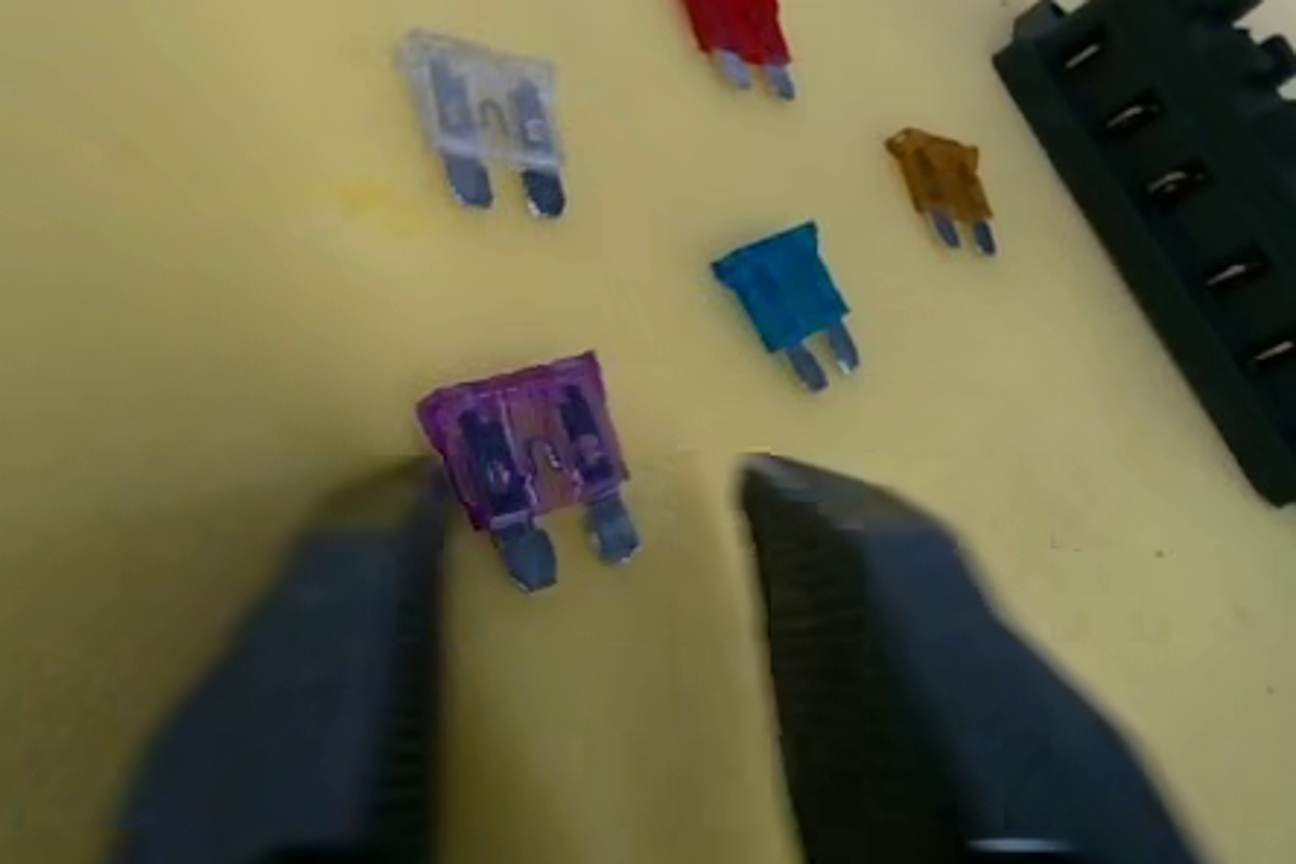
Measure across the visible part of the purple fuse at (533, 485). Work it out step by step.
Physical span ≈ 1.8 cm
Endpoints: (504, 374), (553, 563)
Span in the image = √((553 − 504)² + (563 − 374)²) = 195 px
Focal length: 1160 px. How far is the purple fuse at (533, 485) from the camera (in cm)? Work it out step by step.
Depth = focal length × physical span ÷ span in the image = 1160 × 1.8 ÷ 195 = 10.7 cm
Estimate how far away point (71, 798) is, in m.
0.078
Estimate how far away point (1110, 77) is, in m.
0.205
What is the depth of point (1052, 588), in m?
0.140
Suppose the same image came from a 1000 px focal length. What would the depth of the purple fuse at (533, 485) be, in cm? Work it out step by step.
Depth = focal length × physical span ÷ span in the image = 1000 × 1.8 ÷ 195 = 9.2 cm
